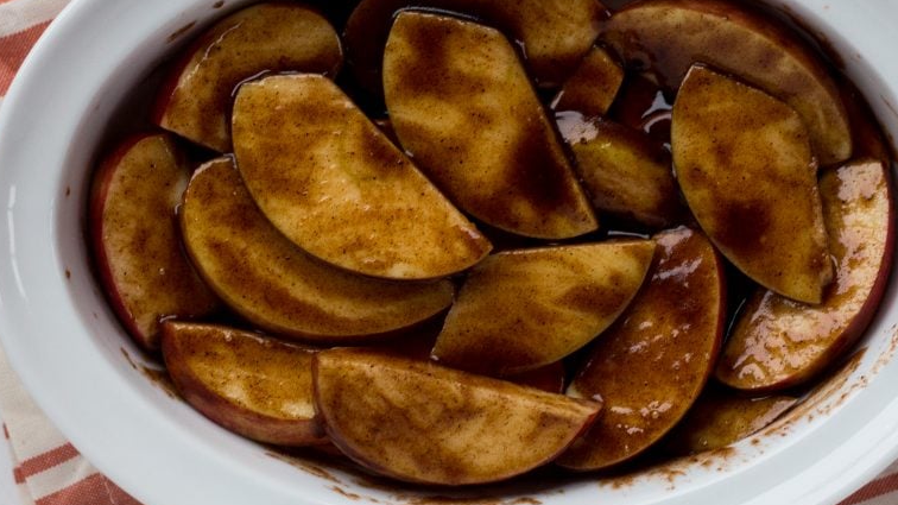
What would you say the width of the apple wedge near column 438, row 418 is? 2.9 centimeters
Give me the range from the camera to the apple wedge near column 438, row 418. 37.7 centimeters
